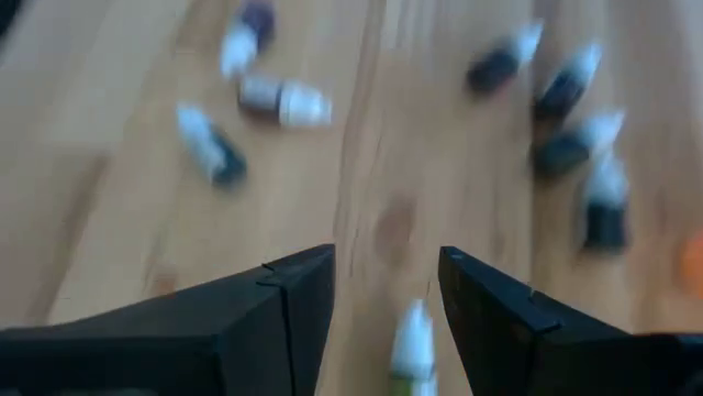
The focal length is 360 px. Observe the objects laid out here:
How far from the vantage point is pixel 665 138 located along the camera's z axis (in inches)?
7.16

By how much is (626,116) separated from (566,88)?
0.134ft

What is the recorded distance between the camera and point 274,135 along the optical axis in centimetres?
18.9

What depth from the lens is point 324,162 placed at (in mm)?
183

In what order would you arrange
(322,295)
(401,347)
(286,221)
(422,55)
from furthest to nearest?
(422,55)
(286,221)
(401,347)
(322,295)

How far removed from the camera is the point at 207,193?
180 mm

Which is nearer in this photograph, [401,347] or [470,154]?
[401,347]

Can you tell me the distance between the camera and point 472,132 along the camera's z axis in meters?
0.186

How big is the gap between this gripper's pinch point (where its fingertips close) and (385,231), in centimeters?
6.2

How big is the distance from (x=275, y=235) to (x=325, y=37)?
11.9 cm

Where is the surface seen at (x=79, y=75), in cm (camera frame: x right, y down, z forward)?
(-16.2, -7.2, 20.5)

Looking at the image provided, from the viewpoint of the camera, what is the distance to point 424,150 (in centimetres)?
18.4

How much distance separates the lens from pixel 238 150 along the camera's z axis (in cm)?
18.7

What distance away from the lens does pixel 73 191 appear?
0.183 meters

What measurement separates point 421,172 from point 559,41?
115 millimetres

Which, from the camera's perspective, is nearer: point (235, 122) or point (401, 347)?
point (401, 347)

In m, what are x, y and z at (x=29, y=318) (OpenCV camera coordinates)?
(-0.154, 0.056, 0.164)

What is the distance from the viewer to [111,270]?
0.170 metres

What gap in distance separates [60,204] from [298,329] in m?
0.184

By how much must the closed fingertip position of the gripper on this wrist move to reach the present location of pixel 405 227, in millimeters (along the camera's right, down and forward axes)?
(12, -5, 62)

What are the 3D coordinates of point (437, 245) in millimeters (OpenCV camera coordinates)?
(37, 22, 168)

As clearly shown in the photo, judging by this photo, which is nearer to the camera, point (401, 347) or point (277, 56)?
point (401, 347)

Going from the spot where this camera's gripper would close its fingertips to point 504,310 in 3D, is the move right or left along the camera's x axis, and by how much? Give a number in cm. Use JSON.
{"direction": "right", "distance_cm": 1.7}

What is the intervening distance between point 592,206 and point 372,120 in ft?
0.368

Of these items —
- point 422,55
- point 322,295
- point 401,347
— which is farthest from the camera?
point 422,55

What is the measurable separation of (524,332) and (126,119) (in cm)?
21.7

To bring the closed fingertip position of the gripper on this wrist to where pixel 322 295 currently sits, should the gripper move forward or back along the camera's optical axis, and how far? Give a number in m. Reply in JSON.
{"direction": "back", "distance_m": 0.024}
